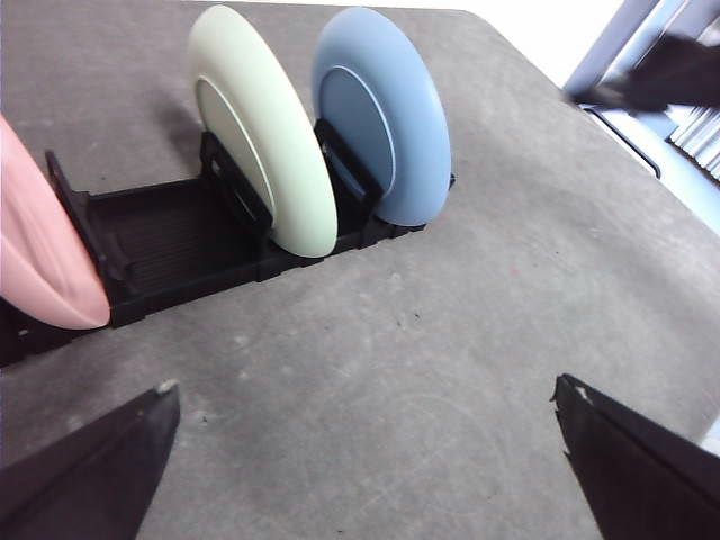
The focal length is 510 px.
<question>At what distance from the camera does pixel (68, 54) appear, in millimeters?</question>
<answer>536 mm</answer>
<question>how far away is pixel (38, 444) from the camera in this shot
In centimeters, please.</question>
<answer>31.4 cm</answer>
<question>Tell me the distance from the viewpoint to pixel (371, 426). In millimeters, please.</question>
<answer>401 mm</answer>
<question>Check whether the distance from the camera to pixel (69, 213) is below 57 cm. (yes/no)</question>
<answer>yes</answer>
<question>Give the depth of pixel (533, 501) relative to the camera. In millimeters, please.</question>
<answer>412 mm</answer>
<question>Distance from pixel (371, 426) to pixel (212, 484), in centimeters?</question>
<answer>12.4 cm</answer>
